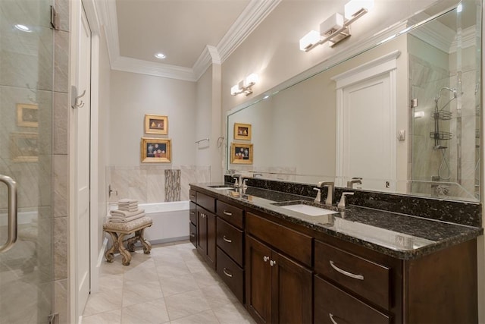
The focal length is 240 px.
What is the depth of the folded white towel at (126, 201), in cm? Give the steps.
Edge pixels: (118, 201), (137, 201)
Actual size: about 24.2 cm
Size in pixels = 137 - 118 = 19 px
Distance = focal length * actual size / size in pixels = 240 * 24.2 / 19 = 305.7 cm
